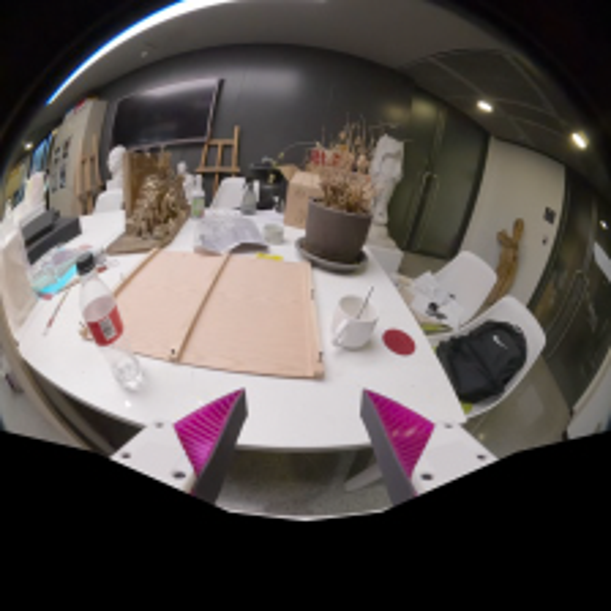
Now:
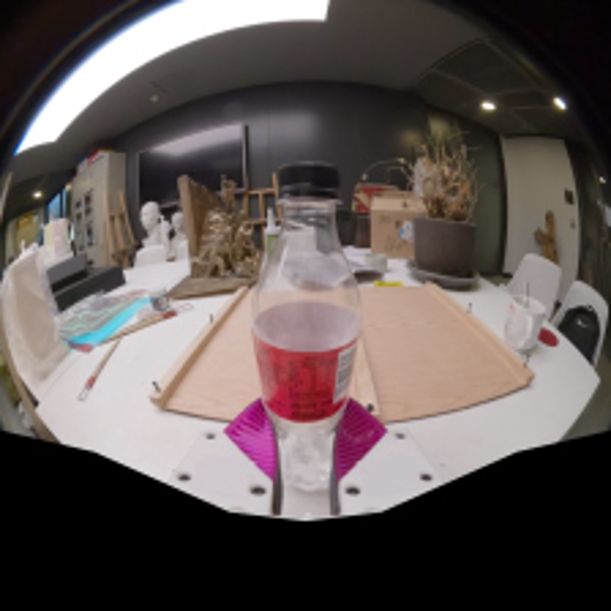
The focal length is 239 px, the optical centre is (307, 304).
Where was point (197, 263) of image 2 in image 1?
[130, 223]
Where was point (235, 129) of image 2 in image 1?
[211, 82]
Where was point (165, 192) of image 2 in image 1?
[134, 136]
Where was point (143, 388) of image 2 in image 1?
[76, 326]
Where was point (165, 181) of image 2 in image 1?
[136, 125]
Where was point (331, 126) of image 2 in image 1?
[305, 89]
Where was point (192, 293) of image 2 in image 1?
[122, 250]
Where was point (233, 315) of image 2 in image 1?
[141, 272]
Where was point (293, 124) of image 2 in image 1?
[268, 82]
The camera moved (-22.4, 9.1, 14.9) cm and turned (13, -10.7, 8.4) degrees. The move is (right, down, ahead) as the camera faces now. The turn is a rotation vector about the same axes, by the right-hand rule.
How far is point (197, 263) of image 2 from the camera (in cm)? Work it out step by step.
In image 1: (130, 223)
Lens distortion: too large to triangulate
Depth ≈ 72.4 cm
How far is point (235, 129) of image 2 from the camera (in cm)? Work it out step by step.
In image 1: (211, 82)
Lens distortion: too large to triangulate
Depth ≈ 201.4 cm
